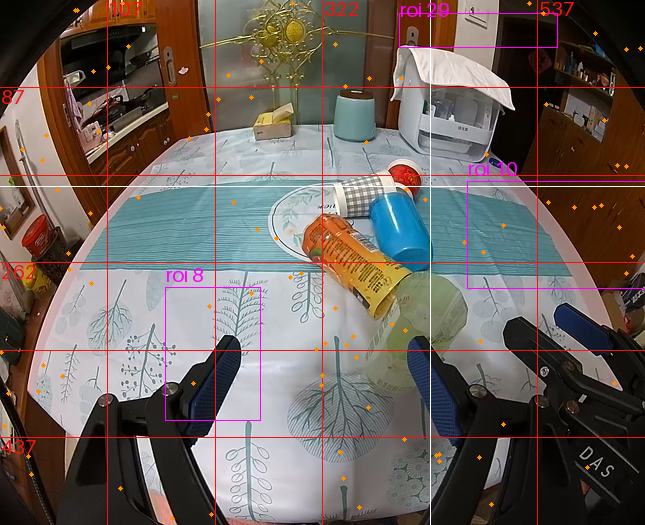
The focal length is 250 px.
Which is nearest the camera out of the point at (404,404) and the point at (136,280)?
the point at (404,404)
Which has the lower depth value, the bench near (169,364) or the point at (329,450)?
the point at (329,450)
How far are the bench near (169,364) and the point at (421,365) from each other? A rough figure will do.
26 cm
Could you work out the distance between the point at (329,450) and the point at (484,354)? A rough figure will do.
20 cm
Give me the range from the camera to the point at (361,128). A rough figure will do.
55 cm
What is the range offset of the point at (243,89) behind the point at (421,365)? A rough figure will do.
51 cm
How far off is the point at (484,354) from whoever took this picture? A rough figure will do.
24 cm
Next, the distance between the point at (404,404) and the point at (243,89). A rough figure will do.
88 cm
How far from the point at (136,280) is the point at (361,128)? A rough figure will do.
60 cm
